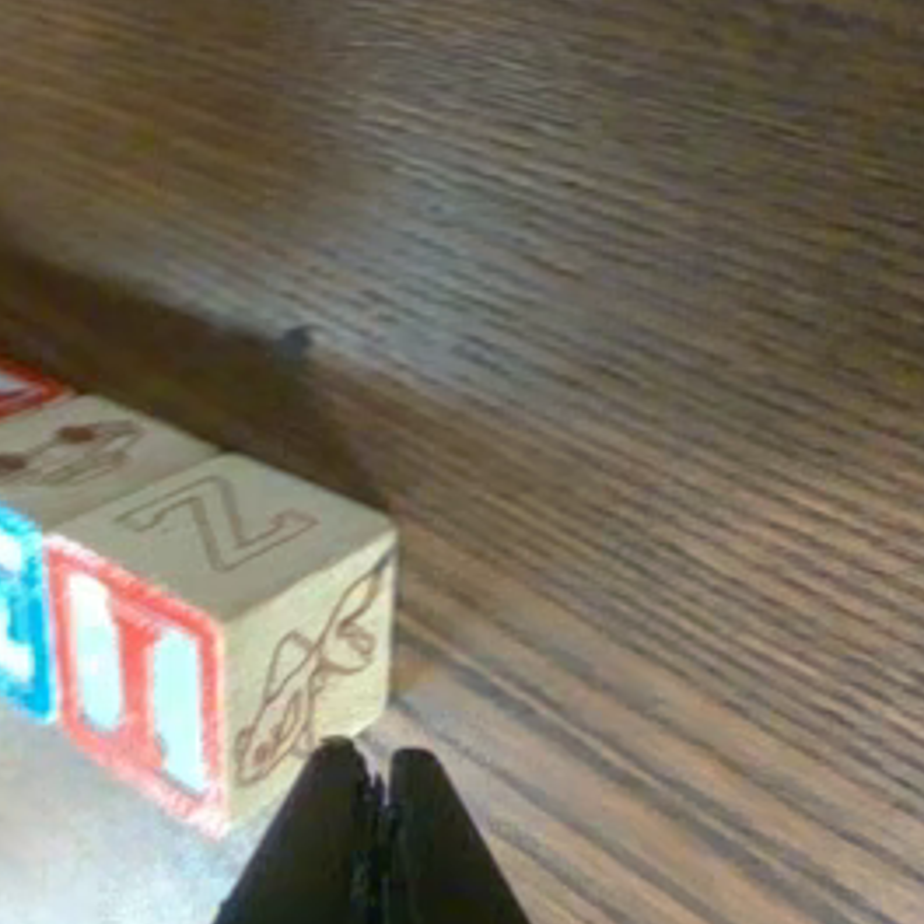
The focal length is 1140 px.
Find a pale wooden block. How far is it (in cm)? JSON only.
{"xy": [225, 568], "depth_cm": 12.6}
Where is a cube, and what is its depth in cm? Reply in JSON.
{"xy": [54, 460], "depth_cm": 15.0}
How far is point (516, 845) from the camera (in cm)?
14.1
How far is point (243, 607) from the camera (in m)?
0.120
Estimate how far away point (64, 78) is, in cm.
15.5
